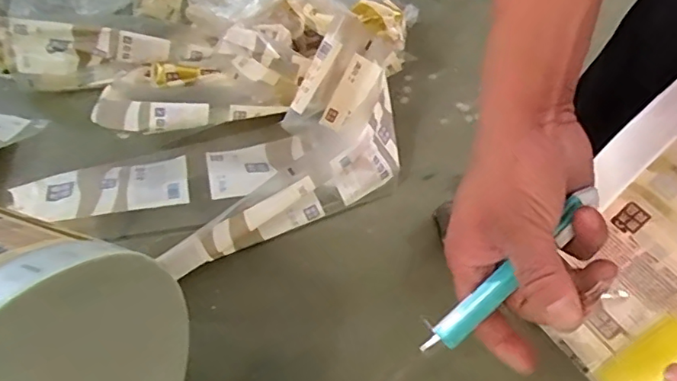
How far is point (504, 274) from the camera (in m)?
0.311
